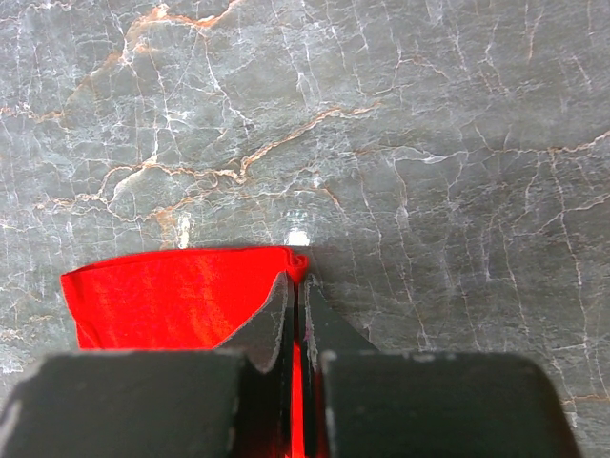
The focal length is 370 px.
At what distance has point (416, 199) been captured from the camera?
0.135 meters

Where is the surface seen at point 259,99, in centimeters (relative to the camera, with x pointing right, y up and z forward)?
(-1.8, 5.3, 15.3)

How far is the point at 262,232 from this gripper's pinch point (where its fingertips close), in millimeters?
27

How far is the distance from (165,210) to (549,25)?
0.537 ft

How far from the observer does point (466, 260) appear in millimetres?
131

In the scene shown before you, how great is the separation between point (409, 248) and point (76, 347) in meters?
0.190

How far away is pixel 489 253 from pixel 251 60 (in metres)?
0.118

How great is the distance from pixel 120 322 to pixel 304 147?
0.430 ft

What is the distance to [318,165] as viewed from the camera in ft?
0.480

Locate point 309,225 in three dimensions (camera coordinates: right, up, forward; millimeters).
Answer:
(2, 2, 151)

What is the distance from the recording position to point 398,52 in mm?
132

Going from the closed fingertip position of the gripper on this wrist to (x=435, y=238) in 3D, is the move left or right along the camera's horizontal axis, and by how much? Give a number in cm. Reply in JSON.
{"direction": "right", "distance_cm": 4.9}

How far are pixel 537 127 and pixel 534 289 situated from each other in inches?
2.11

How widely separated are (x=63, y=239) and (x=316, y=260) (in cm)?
14.6

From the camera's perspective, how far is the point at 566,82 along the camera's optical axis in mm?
115

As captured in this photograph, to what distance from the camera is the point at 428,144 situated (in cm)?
13.1

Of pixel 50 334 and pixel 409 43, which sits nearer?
pixel 409 43

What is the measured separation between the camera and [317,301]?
0.362 ft

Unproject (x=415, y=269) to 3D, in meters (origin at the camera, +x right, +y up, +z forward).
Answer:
(0.041, -0.015, 0.138)

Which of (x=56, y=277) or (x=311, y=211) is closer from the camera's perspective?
(x=311, y=211)

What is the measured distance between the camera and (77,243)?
199mm

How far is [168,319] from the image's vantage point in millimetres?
180

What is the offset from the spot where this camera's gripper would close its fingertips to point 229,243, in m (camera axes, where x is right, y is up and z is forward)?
(-0.031, 0.015, 0.016)

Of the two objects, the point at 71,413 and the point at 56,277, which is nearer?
the point at 71,413

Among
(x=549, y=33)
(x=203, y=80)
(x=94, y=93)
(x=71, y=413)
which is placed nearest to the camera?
(x=71, y=413)

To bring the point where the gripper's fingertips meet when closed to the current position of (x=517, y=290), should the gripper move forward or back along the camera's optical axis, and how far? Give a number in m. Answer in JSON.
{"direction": "back", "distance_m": 0.023}

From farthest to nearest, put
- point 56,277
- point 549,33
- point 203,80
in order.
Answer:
1. point 56,277
2. point 203,80
3. point 549,33
